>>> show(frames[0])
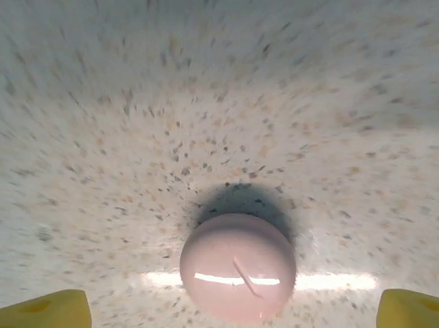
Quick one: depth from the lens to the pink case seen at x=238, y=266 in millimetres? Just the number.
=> 137
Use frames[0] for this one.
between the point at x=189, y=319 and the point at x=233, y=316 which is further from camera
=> point at x=189, y=319
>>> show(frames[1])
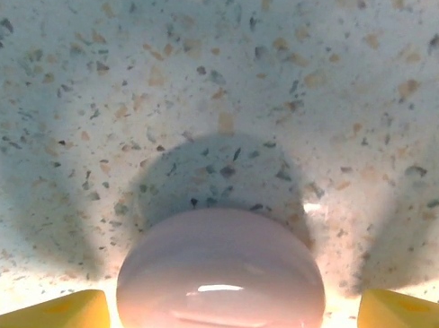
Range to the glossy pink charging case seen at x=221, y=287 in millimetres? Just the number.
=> 74
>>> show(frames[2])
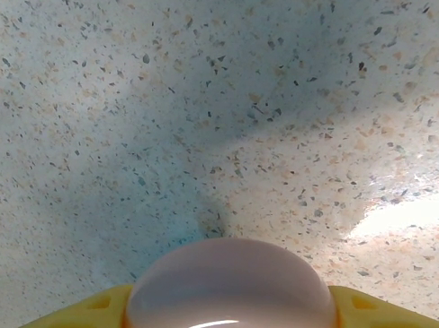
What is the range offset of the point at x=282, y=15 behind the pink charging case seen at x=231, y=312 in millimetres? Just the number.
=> 40
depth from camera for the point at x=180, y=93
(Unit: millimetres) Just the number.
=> 137
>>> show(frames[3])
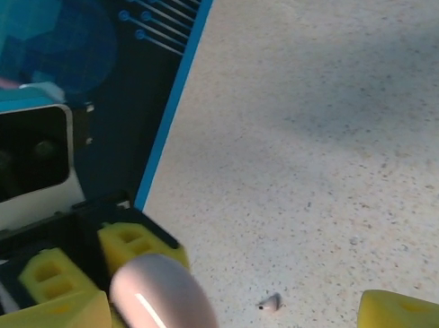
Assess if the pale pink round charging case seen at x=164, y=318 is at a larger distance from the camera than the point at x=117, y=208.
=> no
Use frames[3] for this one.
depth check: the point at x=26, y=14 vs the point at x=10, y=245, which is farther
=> point at x=26, y=14
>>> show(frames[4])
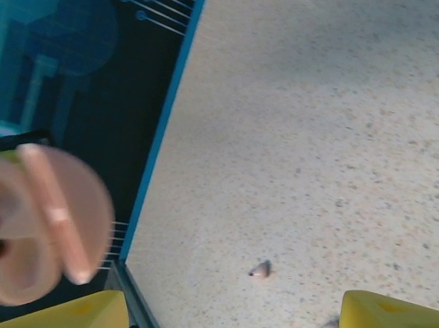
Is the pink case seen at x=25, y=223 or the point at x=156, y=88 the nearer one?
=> pink case seen at x=25, y=223
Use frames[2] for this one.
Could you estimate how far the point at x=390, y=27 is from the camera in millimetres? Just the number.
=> 96
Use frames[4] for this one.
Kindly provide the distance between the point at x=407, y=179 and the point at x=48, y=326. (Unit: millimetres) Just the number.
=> 255
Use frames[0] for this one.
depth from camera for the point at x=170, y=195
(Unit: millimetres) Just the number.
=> 157
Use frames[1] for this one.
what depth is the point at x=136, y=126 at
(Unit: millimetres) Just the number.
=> 77
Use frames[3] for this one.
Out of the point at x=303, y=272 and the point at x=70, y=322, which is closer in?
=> point at x=70, y=322
